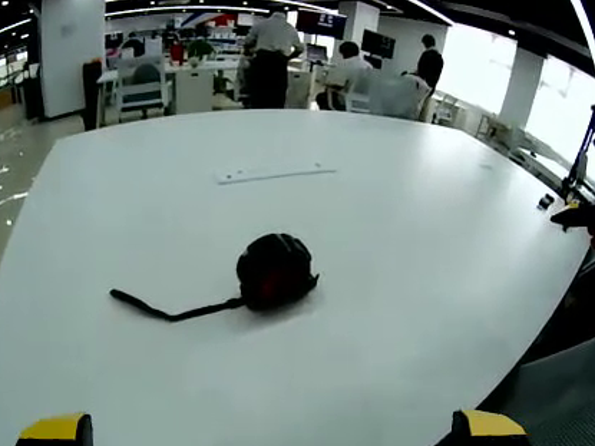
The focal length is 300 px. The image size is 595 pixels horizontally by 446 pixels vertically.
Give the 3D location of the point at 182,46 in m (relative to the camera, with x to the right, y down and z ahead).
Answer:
(-1.420, -2.348, 3.282)

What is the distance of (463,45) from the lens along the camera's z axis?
4.71 metres

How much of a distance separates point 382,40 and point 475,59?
2.43 meters

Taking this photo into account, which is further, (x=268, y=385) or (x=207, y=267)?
(x=207, y=267)

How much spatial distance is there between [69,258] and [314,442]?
418 mm

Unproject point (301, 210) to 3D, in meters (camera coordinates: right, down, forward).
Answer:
(0.008, -0.023, 0.553)

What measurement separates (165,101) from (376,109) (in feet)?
6.75

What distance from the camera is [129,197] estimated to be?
516mm

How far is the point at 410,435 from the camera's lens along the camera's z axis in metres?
0.24

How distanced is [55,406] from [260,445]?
219 mm

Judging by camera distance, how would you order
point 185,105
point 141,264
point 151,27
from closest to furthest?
1. point 141,264
2. point 185,105
3. point 151,27

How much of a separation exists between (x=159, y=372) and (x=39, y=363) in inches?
6.18

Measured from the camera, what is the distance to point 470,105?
15.405ft

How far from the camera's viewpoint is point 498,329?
379 millimetres

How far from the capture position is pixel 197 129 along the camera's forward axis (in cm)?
86.4

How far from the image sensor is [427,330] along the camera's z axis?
14.21 inches

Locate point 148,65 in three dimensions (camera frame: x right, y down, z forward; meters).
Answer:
(-1.392, -1.588, 2.420)

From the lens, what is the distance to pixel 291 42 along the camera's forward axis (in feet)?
9.29

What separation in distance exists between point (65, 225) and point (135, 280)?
0.716 feet

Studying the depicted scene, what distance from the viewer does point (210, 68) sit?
2.95 meters

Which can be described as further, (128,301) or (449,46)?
(449,46)

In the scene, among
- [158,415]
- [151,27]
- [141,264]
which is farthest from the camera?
[151,27]

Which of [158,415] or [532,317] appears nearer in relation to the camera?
[158,415]
